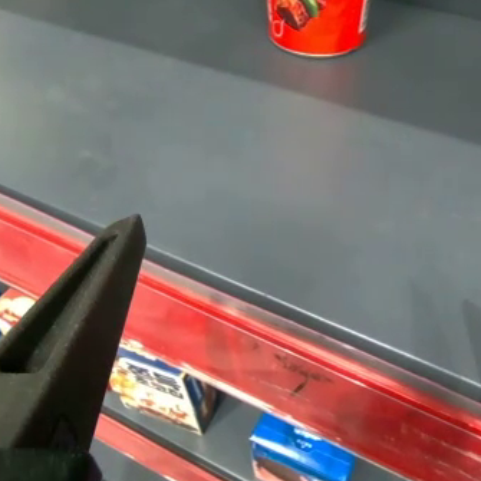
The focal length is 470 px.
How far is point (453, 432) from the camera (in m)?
0.158
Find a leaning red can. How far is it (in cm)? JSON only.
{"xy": [319, 22], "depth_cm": 28.4}
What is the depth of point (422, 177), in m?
0.228
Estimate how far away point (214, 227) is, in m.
0.202
